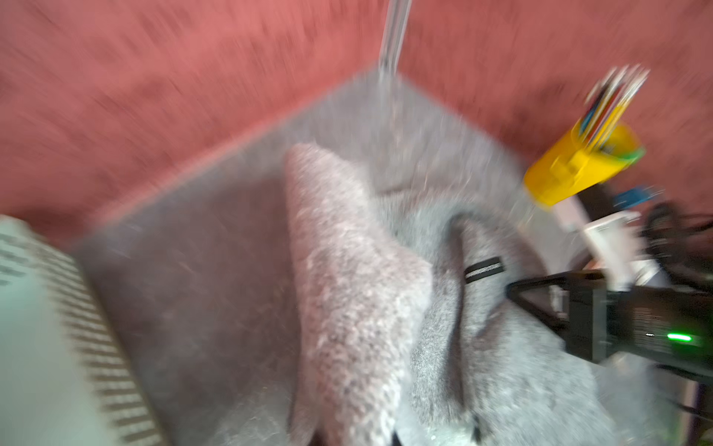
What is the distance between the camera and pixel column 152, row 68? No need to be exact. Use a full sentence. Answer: Pixel column 152, row 68 has a depth from the camera of 30 cm.
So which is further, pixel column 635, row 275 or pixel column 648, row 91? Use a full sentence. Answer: Between pixel column 648, row 91 and pixel column 635, row 275, the one that lies farther from the camera is pixel column 648, row 91.
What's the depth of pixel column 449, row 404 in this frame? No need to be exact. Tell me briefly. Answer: The depth of pixel column 449, row 404 is 29 cm.
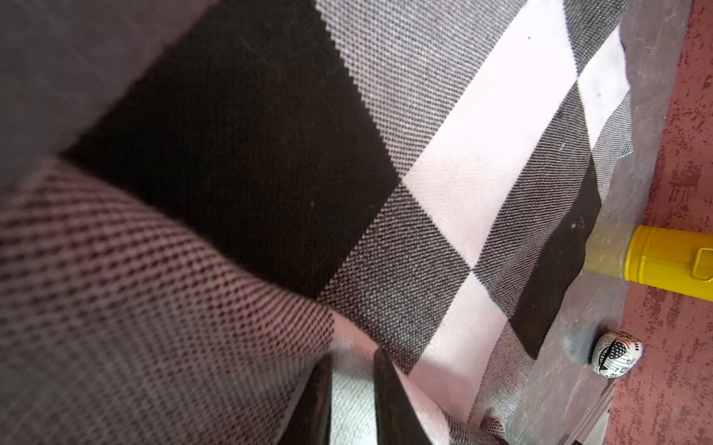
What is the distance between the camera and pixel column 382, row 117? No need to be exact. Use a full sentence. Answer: Pixel column 382, row 117 has a depth from the camera of 10 cm.
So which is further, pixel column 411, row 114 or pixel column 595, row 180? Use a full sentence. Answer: Between pixel column 595, row 180 and pixel column 411, row 114, the one that lies farther from the camera is pixel column 595, row 180.
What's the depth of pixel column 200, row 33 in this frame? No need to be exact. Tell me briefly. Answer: The depth of pixel column 200, row 33 is 7 cm.
